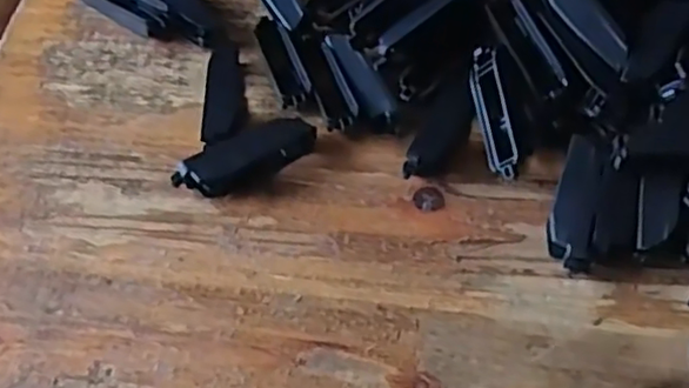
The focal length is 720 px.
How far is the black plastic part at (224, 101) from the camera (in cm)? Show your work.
Endpoints: (222, 44), (212, 143)
True span ≈ 5.5 cm
Span in the image = sqrt((222 - 212)^2 + (143 - 44)^2) = 100 px
Depth = focal length * true span / span in the image = 720 * 5.5 / 100 = 39.6 cm
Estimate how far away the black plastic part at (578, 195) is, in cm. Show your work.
Endpoints: (584, 136), (566, 269)
True span ≈ 6.5 cm
Span in the image = sqrt((584 - 566)^2 + (269 - 136)^2) = 134 px
Depth = focal length * true span / span in the image = 720 * 6.5 / 134 = 34.9 cm
